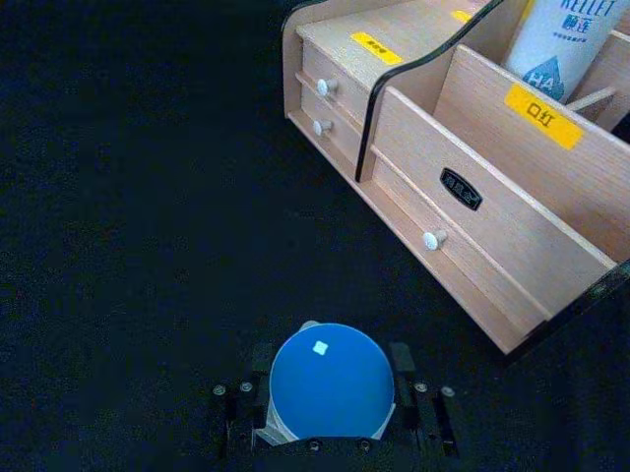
depth of pixel (289, 83): 34 cm
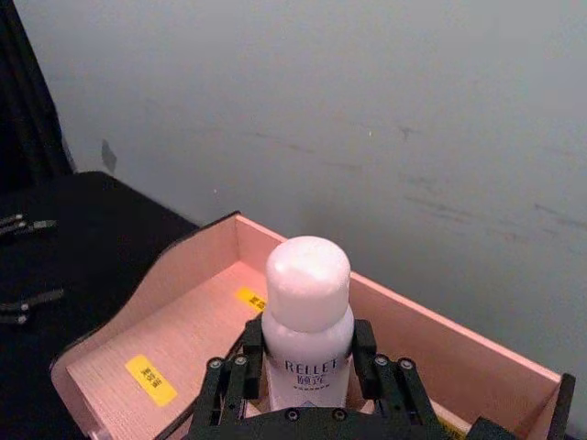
depth of pixel (454, 224): 30 cm
